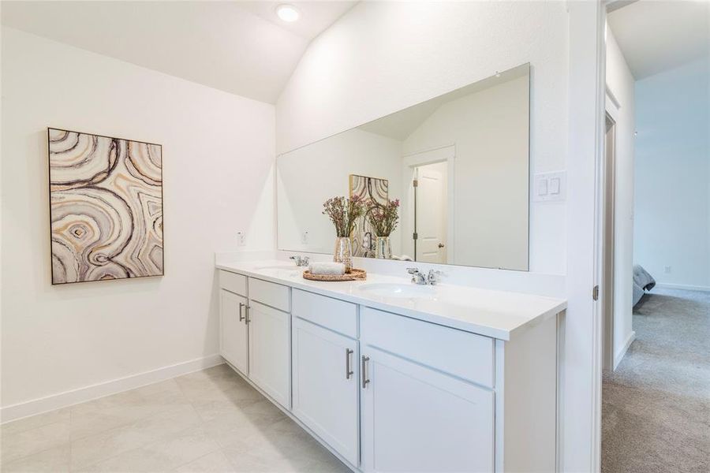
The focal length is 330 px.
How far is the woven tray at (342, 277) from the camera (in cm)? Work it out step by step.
Endpoints: (302, 276), (366, 274)
Actual size ≈ 37.7 cm
Size in the image = √((366 - 302)² + (276 - 274)²) = 64 px
Depth = focal length × actual size / size in the image = 330 × 37.7 / 64 = 194.4 cm
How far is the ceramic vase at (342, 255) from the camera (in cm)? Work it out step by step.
Endpoints: (346, 236), (345, 272)
Actual size ≈ 24.4 cm
Size in the image = √((346 - 345)² + (272 - 236)²) = 36 px
Depth = focal length × actual size / size in the image = 330 × 24.4 / 36 = 223.7 cm
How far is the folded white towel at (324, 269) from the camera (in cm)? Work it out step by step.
Endpoints: (308, 268), (345, 268)
Actual size ≈ 22.2 cm
Size in the image = 345 - 308 = 37 px
Depth = focal length × actual size / size in the image = 330 × 22.2 / 37 = 198.0 cm
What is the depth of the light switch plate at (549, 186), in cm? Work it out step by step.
Endpoints: (532, 186), (566, 186)
Actual size ≈ 14.2 cm
Size in the image = 566 - 532 = 34 px
Depth = focal length × actual size / size in the image = 330 × 14.2 / 34 = 137.8 cm
